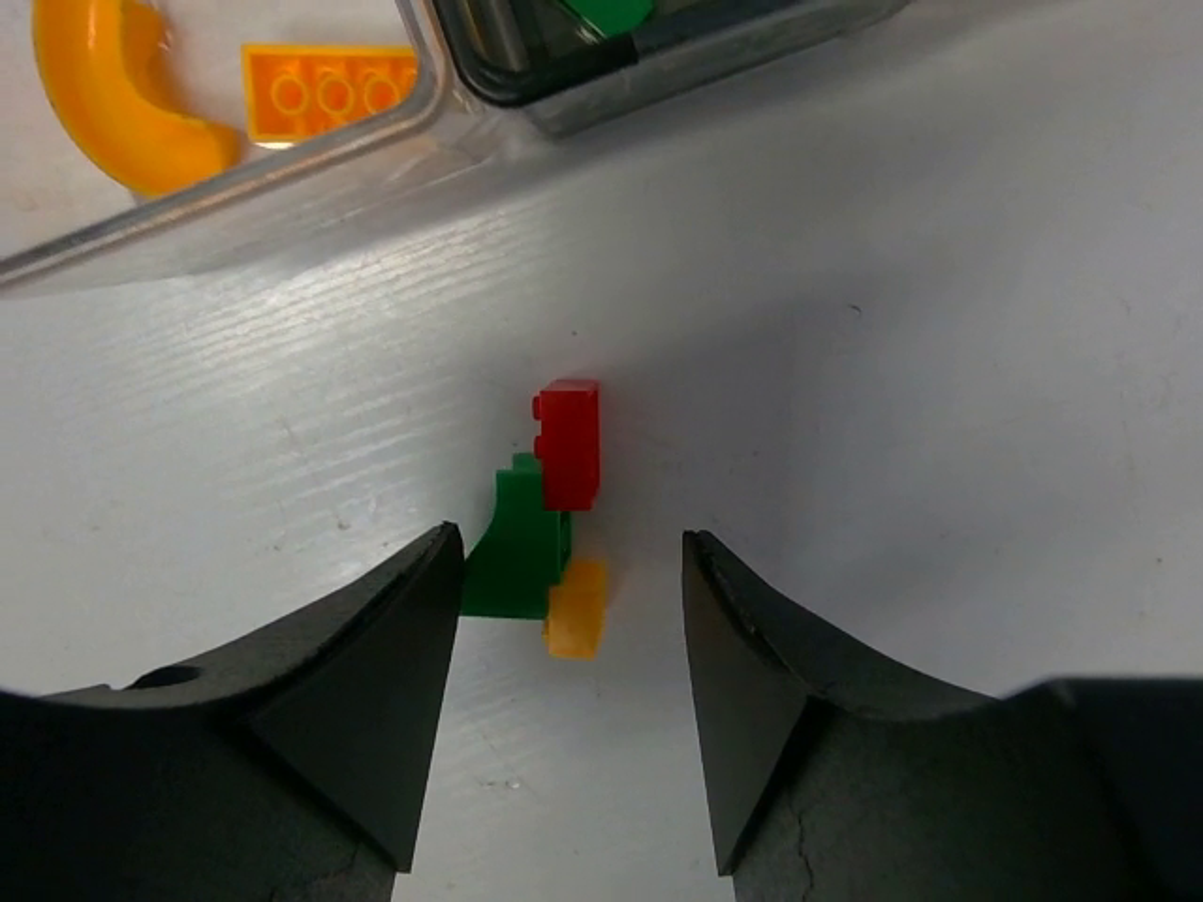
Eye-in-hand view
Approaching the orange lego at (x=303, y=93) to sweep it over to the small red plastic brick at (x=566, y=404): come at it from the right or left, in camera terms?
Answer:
left
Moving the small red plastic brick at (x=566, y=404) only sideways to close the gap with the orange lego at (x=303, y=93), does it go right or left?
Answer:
left
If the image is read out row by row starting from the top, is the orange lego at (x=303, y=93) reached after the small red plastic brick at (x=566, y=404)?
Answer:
no
